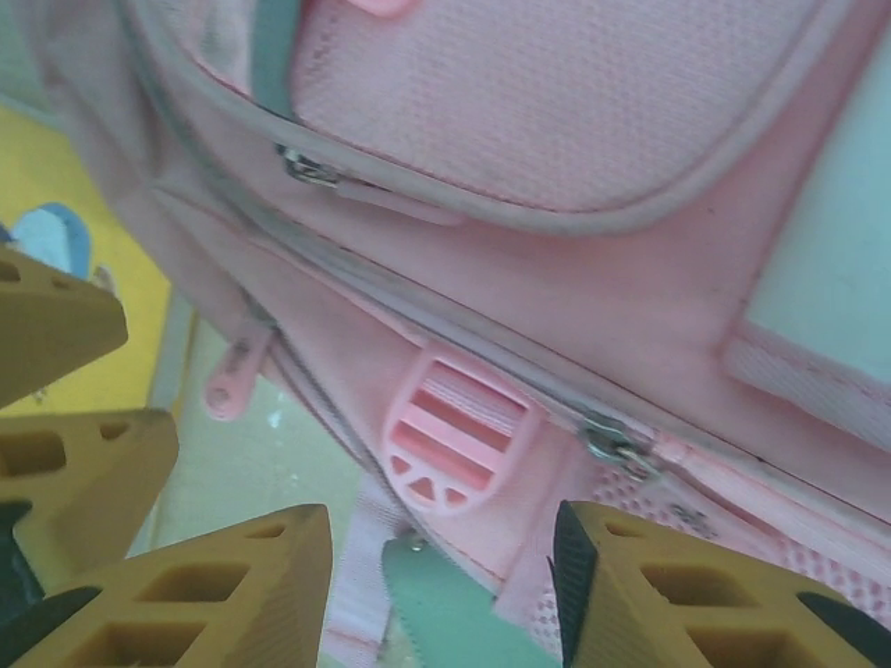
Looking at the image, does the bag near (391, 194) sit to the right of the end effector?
no
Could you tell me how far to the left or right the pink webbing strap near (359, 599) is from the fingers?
left by 3.5 cm
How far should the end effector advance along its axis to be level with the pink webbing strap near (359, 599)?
7.8 cm
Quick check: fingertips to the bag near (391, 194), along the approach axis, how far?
4.9 cm
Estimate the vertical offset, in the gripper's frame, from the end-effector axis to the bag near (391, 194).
up by 4.6 cm
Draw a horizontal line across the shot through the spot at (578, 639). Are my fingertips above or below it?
above
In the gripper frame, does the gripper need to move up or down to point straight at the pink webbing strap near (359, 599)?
down
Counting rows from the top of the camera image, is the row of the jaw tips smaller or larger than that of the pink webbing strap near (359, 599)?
smaller
